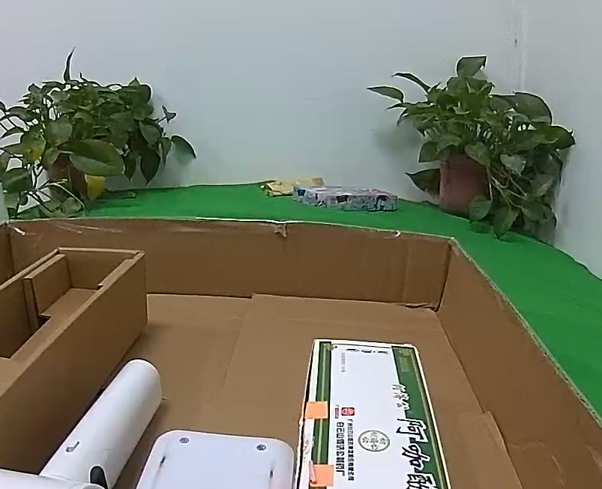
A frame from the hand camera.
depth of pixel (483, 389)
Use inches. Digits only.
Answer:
11.2
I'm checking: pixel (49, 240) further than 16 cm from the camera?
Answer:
Yep
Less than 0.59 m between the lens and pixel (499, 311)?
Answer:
Yep
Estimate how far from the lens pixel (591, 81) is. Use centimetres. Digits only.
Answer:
71.7
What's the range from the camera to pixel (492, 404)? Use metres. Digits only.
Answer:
0.266
